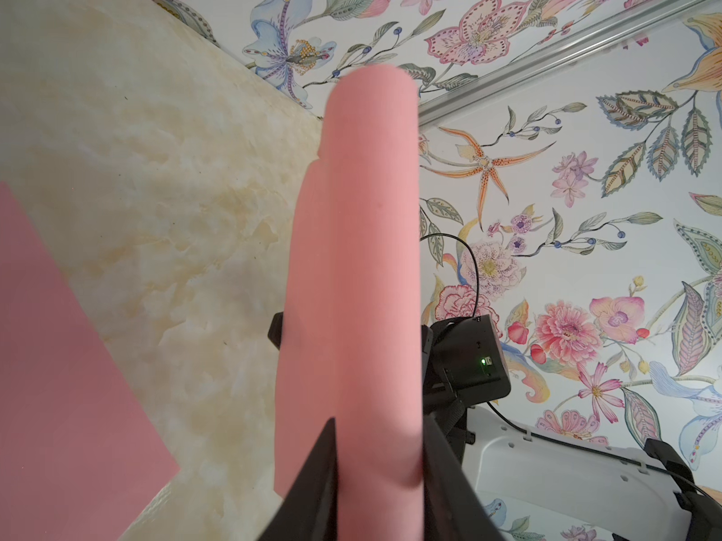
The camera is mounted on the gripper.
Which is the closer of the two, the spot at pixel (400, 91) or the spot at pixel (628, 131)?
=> The spot at pixel (400, 91)
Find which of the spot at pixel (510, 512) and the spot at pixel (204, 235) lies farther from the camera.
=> The spot at pixel (510, 512)
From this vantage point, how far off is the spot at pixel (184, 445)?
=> Approx. 22.5 centimeters
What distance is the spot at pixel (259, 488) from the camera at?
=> Approx. 27.0 centimeters
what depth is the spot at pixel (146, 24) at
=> Approx. 28.1 centimeters
